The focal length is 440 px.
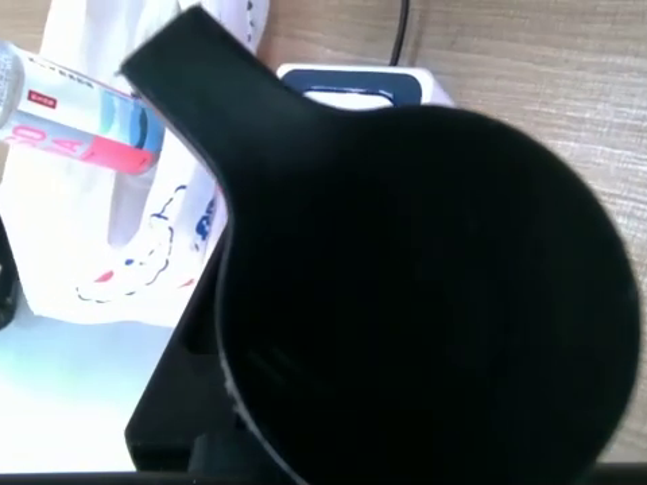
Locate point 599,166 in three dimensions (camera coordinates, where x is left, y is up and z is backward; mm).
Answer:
(-141, 39, -236)

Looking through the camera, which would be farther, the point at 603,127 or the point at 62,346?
the point at 62,346

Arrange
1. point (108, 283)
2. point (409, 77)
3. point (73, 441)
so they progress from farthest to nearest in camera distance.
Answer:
point (73, 441)
point (108, 283)
point (409, 77)

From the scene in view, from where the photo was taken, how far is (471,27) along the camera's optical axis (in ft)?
0.899

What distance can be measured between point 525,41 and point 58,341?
1.692m

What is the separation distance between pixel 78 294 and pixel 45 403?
1580 mm

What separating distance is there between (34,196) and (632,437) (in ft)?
1.371

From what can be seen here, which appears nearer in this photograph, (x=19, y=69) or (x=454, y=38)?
(x=19, y=69)

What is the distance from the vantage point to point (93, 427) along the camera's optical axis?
1.364 metres

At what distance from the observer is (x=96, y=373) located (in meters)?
1.391

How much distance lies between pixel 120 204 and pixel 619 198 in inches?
14.34

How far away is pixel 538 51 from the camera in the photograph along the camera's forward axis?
25.5cm

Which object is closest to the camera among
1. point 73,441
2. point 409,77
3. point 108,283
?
point 409,77

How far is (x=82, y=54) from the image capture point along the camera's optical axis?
35.4 centimetres

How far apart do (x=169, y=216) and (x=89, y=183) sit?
6.58 inches

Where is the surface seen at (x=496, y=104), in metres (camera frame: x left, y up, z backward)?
(-0.100, 0.080, -0.262)

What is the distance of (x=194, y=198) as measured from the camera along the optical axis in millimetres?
272

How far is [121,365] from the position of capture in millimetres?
1345

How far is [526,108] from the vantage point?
0.254m

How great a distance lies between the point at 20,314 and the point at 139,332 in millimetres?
674

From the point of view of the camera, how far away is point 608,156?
23.4 cm

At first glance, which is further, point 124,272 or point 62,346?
point 62,346

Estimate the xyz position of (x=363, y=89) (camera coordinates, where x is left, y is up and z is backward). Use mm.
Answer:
(-20, 78, -225)
